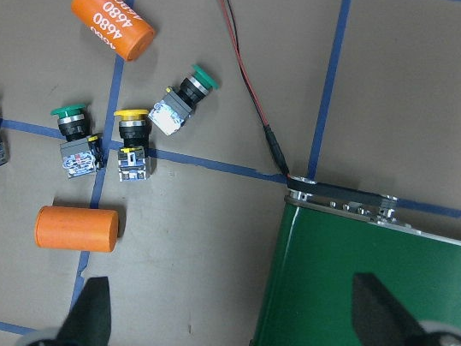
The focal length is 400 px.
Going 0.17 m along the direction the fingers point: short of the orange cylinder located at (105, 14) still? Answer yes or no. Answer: yes
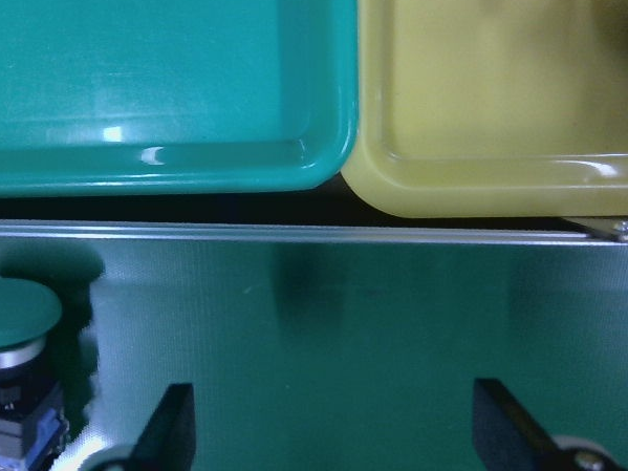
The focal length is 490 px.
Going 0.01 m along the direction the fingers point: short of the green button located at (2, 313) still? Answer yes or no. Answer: yes
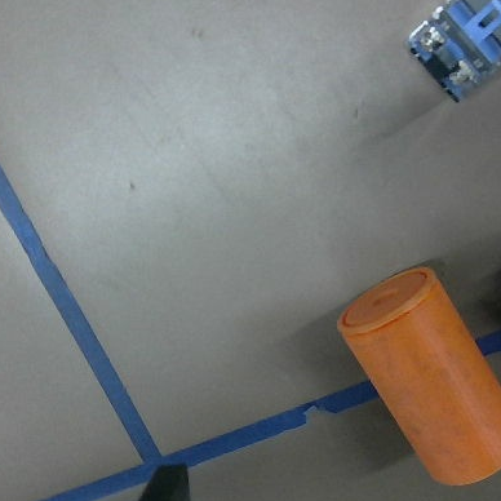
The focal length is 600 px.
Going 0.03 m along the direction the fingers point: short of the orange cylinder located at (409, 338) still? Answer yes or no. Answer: yes
